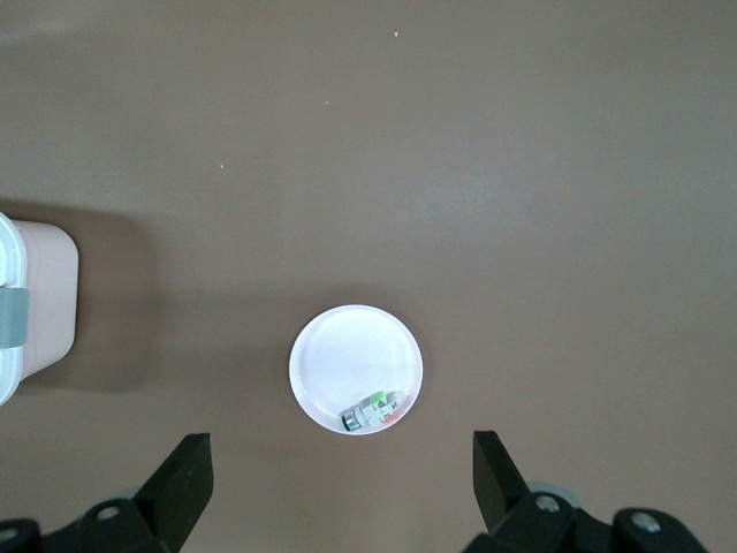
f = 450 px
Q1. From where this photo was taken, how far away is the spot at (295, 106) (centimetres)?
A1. 59.9

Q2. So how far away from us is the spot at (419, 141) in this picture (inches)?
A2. 23.7

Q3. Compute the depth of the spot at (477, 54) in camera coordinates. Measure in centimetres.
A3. 59.0

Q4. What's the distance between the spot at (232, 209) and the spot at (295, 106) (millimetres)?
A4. 164

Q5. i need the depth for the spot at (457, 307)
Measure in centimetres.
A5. 62.1

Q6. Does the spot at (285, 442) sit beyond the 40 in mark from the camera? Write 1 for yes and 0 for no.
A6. 0

